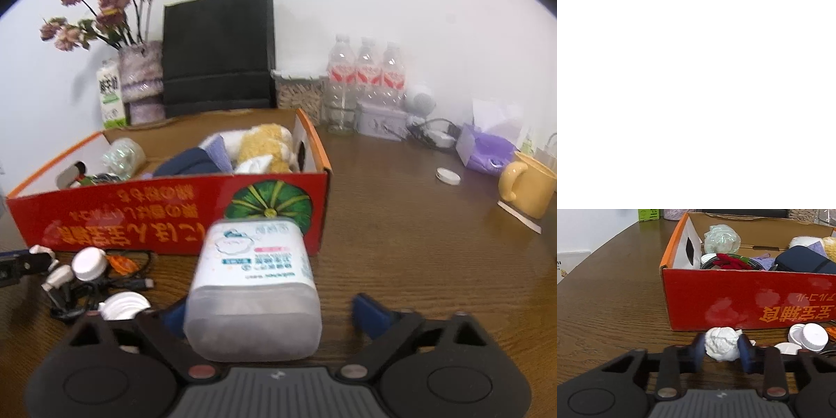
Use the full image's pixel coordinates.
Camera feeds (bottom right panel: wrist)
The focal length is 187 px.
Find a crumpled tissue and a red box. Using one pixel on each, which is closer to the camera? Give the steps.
Crumpled tissue: pixel (723, 343), depth ~ 13.7 cm
Red box: pixel (774, 300), depth ~ 16.4 cm
Comparison: 13.7 < 16.4
Closer to the camera: crumpled tissue
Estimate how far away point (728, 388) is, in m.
0.14
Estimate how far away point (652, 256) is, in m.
0.33
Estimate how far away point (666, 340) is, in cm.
17.6
